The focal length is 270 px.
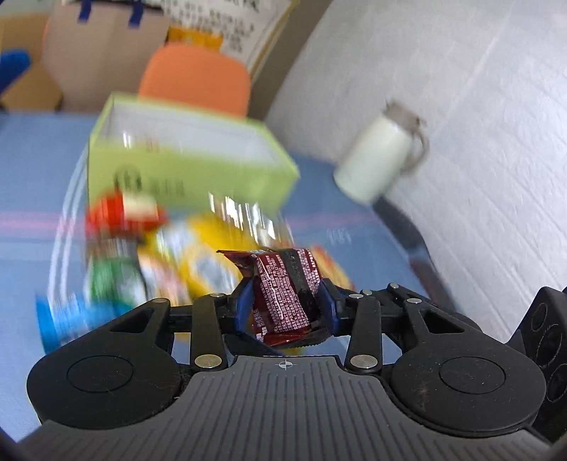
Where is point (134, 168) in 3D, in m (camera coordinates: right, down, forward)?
(-0.179, -0.062, 0.264)

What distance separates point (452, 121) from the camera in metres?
0.537

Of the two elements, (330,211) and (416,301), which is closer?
(416,301)

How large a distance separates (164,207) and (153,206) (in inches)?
3.36

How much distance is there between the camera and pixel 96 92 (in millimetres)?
594

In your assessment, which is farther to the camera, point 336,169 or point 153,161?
point 336,169

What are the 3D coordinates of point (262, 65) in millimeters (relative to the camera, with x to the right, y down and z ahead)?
(-119, -711, 1043)

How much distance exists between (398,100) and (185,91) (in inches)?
24.61

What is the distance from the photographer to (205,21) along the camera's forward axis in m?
0.783

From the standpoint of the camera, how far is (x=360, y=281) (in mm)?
411

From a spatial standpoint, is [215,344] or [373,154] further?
[373,154]

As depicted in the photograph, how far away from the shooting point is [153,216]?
0.232 meters

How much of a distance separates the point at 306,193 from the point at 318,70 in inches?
27.05

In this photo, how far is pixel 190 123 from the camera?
406 mm

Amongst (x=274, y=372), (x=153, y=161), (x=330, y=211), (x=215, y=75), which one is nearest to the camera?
(x=274, y=372)

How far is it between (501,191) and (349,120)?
534mm

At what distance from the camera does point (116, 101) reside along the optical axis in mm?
315

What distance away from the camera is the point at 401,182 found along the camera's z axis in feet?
2.181

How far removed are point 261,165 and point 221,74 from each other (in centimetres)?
55.6

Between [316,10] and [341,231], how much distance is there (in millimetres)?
1036

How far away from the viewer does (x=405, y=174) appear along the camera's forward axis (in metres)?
0.656

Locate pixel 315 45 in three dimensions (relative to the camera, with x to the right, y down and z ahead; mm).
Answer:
(115, -761, 952)

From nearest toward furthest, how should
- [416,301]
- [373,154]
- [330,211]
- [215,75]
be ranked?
[416,301] < [330,211] < [373,154] < [215,75]
